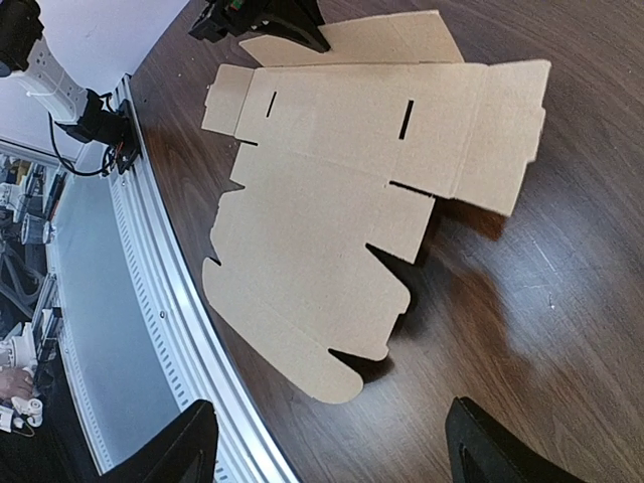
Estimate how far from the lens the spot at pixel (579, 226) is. 210 mm
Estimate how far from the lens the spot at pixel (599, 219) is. 201 mm
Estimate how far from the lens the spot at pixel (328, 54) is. 276 mm
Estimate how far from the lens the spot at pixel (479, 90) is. 201 mm
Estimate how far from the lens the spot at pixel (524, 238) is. 232 mm
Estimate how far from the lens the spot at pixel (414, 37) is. 210 mm
